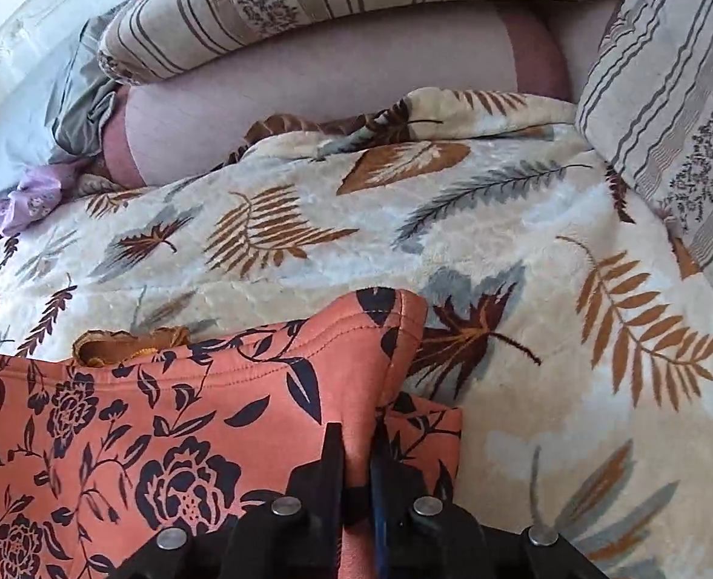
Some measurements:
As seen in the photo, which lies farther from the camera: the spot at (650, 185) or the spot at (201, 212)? The spot at (201, 212), I'd say.
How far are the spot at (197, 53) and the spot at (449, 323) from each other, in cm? Looks like 49.7 centimeters.
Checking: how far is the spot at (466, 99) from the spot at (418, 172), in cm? Estimated: 14.1 centimeters.
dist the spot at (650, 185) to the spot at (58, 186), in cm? ~88.1 centimeters
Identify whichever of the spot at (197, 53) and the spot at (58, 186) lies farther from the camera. That's the spot at (58, 186).
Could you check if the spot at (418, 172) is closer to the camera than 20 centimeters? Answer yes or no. no
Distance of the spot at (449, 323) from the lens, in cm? 25.8 centimeters from the camera.
